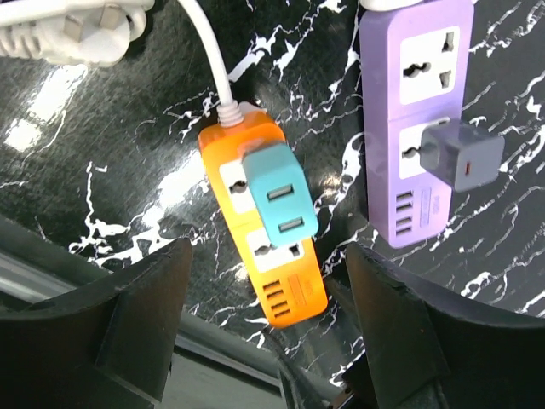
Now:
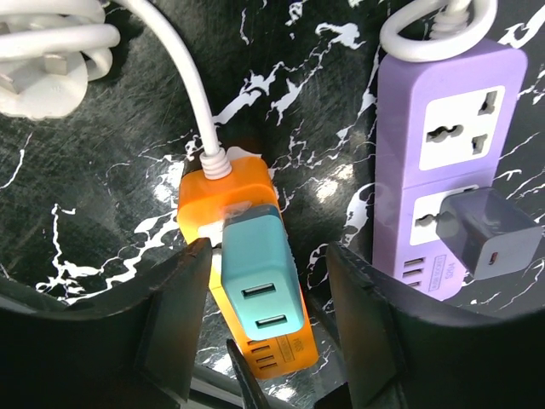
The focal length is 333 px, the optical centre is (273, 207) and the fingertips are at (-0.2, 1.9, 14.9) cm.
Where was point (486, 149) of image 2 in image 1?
[452, 84]
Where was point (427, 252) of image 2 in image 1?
[415, 186]
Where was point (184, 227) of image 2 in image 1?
[207, 166]
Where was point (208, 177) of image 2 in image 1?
[224, 125]
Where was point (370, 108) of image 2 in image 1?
[355, 64]
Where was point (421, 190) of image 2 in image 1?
[404, 122]
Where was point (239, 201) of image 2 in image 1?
[253, 138]
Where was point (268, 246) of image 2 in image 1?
[284, 158]
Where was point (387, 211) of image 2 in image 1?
[376, 160]
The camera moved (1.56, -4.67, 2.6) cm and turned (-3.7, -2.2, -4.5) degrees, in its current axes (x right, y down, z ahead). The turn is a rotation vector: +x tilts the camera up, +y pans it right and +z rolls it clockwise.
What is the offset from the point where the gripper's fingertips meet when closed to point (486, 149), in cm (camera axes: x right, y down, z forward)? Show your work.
Same point in image 1: (452, 84)
Lens distortion: small
Without the rotation = (452, 84) rotated by (3.7, 2.2, 4.5) degrees = (484, 72)
Parallax in y = 72 − 149 = -77 px
Pixels from centre = 72 − 207 = -135 px
Depth = (focal length × move down − pixels from centre × move ahead) ÷ parallax = (333 × (-4.67) − (-135) × 2.6) ÷ (-77) = (-1555.11 − (-351)) ÷ (-77) = -1204.11 ÷ (-77) = 15.6 cm
Right of the camera ≈ 10.1 cm
Down from the camera ≈ -2.8 cm
From the fingertips = (right, down, depth) − fingertips = (10.1, -2.8, 15.6) − (-0.2, 1.9, 14.9) = (10.3, -4.7, 0.7) cm
Between the fingers? no
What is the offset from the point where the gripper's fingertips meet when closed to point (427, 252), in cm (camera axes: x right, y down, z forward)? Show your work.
Same point in image 1: (415, 186)
Lens distortion: small
Without the rotation = (415, 186) rotated by (3.7, 2.2, 4.5) degrees = (433, 176)
Parallax in y = 176 − 252 = -76 px
Pixels from centre = 176 − 207 = -31 px
Depth = (focal length × move down − pixels from centre × move ahead) ÷ parallax = (333 × (-4.67) − (-31) × 2.6) ÷ (-76) = (-1555.11 − (-80.6)) ÷ (-76) = -1474.51 ÷ (-76) = 19.4 cm
Right of the camera = (x − centre x) × depth ÷ focal length = (427 − 273) × 19.4 ÷ 333 = 9.0 cm
Down from the camera = (y − centre y) × depth ÷ focal length = (252 − 207) × 19.4 ÷ 333 = 2.6 cm
From the fingertips = (right, down, depth) − fingertips = (9.0, 2.6, 19.4) − (-0.2, 1.9, 14.9) = (9.2, 0.7, 4.5) cm
Between the fingers? no
